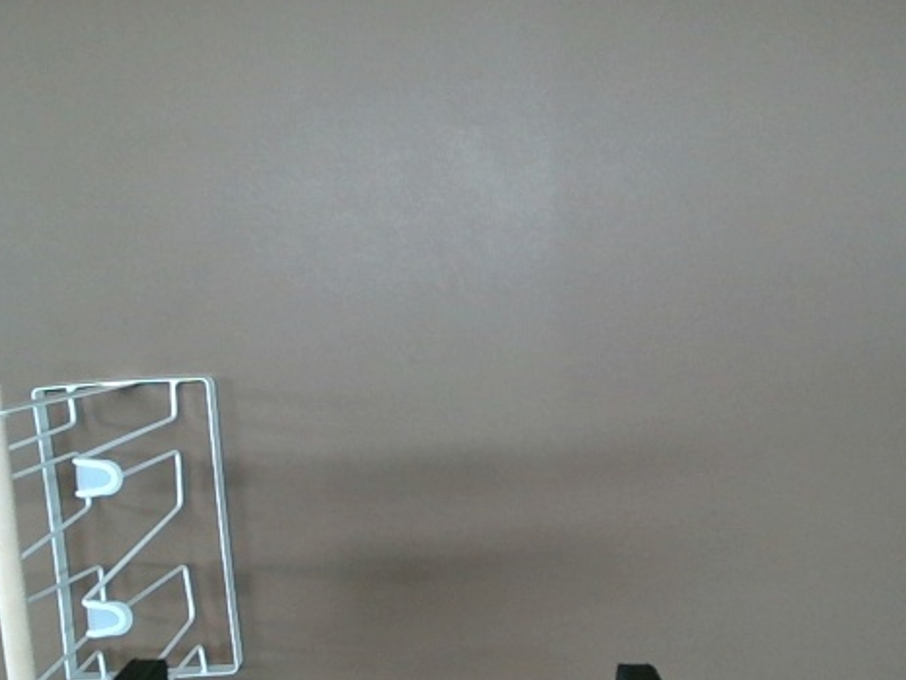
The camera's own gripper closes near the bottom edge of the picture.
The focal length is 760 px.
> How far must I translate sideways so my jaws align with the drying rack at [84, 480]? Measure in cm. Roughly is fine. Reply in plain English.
19 centimeters left, more or less.
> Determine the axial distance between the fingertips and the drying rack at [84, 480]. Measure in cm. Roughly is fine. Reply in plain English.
24 centimeters.
